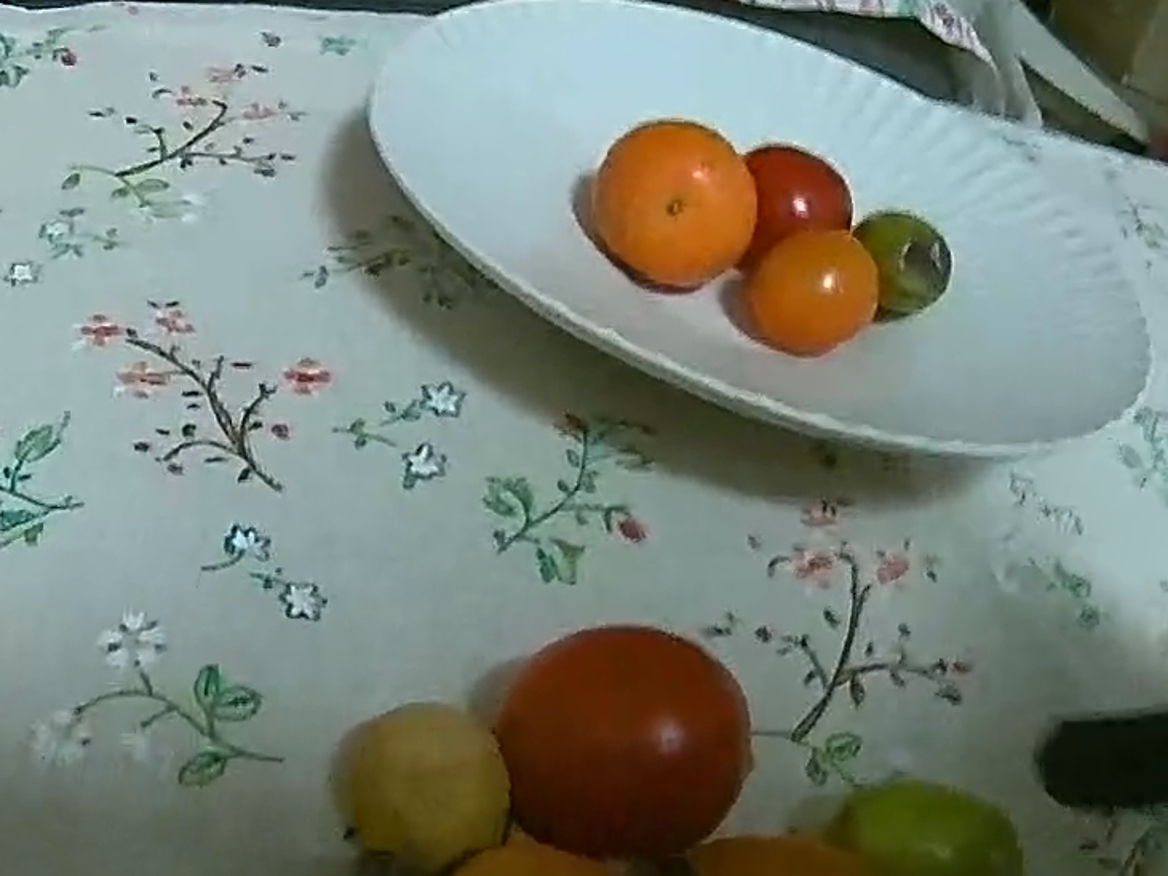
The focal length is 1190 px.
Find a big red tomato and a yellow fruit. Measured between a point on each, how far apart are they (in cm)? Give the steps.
Big red tomato: at (625, 742), depth ≈ 17.3 cm
Yellow fruit: at (422, 788), depth ≈ 17.1 cm
Gap across the image ≈ 3.0 cm
Depth gap = 17.3 - 17.1 = 0.2 cm
Distance = √(gap across the image² + depth gap²) = √(3.0² + 0.2²) = 3.0 cm
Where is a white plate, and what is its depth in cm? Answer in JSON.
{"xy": [491, 109], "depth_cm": 29.8}
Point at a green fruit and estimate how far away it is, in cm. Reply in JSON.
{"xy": [937, 859], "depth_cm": 18.0}
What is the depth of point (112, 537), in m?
0.21
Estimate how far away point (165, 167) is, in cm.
29.2
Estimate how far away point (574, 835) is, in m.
0.17
